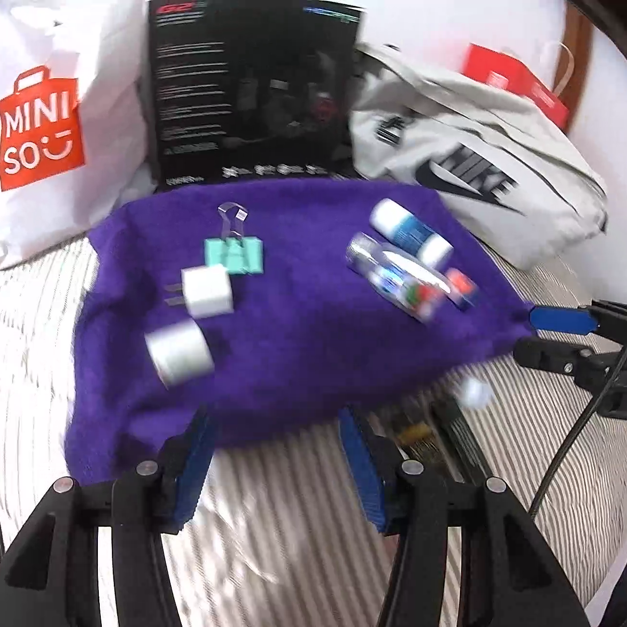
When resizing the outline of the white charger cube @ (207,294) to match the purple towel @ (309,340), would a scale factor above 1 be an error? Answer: no
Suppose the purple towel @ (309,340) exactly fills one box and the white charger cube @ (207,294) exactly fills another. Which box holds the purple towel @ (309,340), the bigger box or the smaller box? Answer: the bigger box
